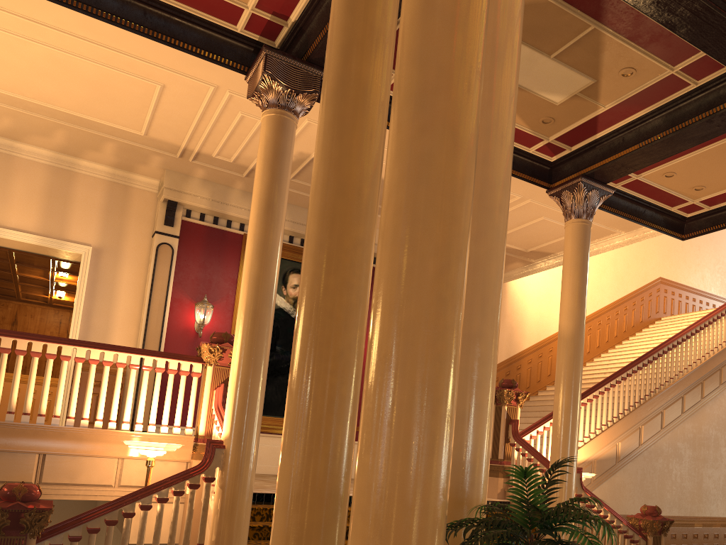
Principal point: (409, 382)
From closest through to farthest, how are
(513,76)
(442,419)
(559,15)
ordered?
(442,419) → (513,76) → (559,15)

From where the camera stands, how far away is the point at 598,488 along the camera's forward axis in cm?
1015

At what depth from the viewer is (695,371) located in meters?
11.5

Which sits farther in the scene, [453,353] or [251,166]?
[251,166]

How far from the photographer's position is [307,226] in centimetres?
303

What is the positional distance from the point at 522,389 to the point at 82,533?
1065cm

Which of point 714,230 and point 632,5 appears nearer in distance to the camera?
point 632,5

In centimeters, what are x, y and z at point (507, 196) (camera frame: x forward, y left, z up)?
(348, -53, 105)

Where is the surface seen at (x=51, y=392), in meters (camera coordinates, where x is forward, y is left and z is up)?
(14.10, 8.23, -0.24)

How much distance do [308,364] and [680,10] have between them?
4598 mm

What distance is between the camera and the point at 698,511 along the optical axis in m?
11.5

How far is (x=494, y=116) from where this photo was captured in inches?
136

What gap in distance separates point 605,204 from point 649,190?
65cm

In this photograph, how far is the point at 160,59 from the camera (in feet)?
23.1

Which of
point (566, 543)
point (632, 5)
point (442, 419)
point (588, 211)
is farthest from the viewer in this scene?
point (588, 211)

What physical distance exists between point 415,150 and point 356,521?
1343 mm

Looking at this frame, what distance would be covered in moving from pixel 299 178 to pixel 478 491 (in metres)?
7.98

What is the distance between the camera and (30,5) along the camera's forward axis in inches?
248

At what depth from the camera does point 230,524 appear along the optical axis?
18.7 ft

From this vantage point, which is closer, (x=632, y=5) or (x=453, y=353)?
(x=453, y=353)

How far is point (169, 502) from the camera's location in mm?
6758

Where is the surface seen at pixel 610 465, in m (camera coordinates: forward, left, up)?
(10.29, -3.35, -1.39)

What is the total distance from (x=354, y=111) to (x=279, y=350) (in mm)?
8434
